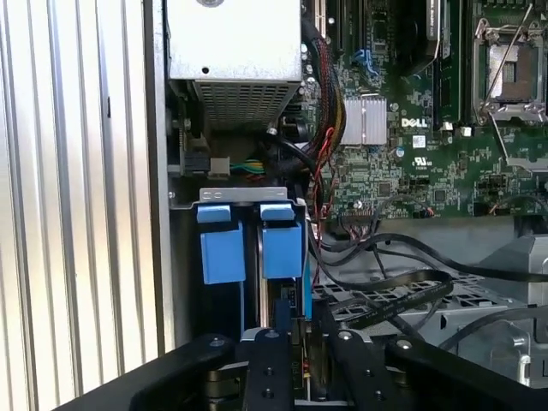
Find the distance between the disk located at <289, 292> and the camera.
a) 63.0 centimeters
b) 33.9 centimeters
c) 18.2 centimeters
c)
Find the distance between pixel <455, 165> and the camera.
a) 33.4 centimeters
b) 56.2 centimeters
a)
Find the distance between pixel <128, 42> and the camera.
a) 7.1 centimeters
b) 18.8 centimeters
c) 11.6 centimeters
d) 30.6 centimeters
d)
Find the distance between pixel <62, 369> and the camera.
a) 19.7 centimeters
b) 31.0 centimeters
b)
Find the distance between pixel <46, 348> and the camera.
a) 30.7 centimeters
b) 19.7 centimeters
a)
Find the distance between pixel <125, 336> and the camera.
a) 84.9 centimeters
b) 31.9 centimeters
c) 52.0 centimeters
b)
